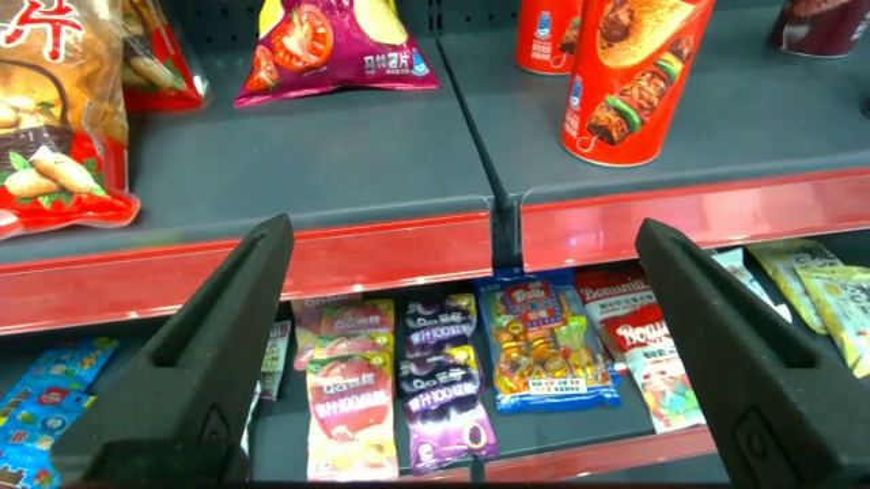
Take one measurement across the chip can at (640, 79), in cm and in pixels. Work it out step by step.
Actual size ≈ 6.3 cm
Endpoints: (573, 68), (683, 87)
Size in the image = √((683 − 573)² + (87 − 68)²) = 112 px
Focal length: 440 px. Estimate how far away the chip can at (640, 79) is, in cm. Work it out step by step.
Depth = focal length × actual size / size in the image = 440 × 6.3 / 112 = 24.8 cm
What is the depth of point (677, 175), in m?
0.257
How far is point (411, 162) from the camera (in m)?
0.288
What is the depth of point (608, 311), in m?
0.677
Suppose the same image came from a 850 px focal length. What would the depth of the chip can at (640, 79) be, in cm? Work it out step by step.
Depth = focal length × actual size / size in the image = 850 × 6.3 / 112 = 47.8 cm
